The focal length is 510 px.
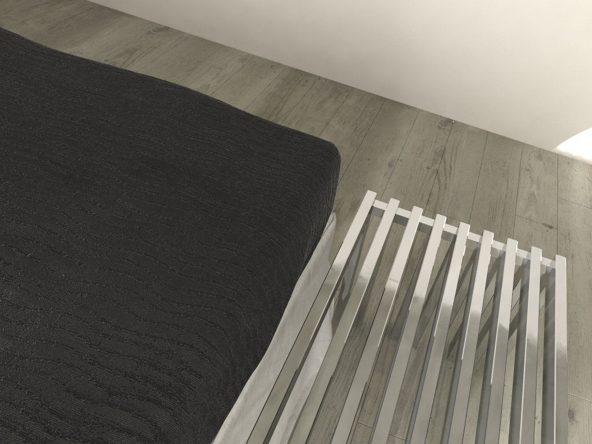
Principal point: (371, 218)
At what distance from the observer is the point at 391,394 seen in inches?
39.6

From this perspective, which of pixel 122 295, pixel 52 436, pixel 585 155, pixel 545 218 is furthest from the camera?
pixel 585 155

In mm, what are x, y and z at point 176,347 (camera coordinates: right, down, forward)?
(-290, 192, 751)

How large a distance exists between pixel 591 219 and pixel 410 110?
1.15 m

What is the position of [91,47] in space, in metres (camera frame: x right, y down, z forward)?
(-1.52, -0.93, 2.74)

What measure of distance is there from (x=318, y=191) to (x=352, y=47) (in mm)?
1947

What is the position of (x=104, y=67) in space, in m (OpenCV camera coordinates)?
(-0.65, -0.37, 1.23)

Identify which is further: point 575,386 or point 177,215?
point 575,386

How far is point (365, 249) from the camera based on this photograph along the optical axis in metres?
2.05

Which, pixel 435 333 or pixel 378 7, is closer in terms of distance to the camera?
pixel 435 333

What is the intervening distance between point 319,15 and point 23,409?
251cm

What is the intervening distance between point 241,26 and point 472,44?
1330 millimetres

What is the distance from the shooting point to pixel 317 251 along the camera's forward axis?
128 cm

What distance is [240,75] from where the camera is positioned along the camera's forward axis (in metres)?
2.83

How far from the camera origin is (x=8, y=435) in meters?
0.62

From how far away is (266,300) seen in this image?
2.97ft

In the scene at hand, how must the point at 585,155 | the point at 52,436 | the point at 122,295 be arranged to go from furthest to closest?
1. the point at 585,155
2. the point at 122,295
3. the point at 52,436

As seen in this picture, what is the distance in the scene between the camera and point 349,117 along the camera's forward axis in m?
2.74

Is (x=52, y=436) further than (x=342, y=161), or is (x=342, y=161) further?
(x=342, y=161)

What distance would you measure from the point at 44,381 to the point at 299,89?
236cm

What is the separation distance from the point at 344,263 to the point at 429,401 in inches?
15.1

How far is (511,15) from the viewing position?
249cm

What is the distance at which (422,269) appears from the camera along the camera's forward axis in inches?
49.8
